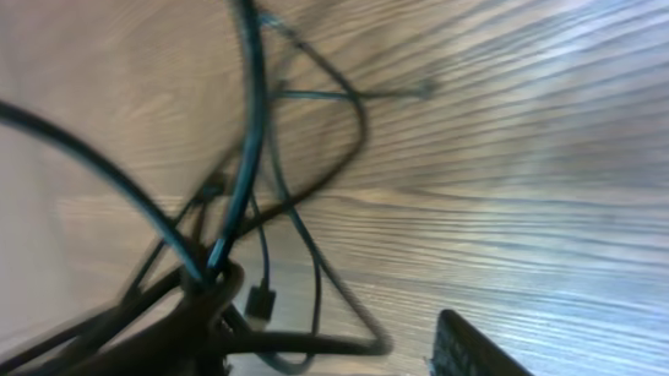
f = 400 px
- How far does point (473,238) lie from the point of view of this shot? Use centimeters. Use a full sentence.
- The distance between the lens and point (473,238) is 27.6 centimeters.
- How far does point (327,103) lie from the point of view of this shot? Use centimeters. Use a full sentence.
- The distance between the lens and point (327,103) is 32.6 centimeters.
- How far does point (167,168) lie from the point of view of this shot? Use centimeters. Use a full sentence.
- The distance between the lens and point (167,168) is 49.1 centimeters.
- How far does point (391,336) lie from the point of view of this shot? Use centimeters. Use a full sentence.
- The distance between the lens and point (391,336) is 33.9 centimeters.
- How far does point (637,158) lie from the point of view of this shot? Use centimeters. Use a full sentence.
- The distance between the lens and point (637,158) is 21.1 centimeters.
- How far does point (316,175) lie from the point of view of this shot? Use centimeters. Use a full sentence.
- The distance between the lens and point (316,175) is 35.0 centimeters.
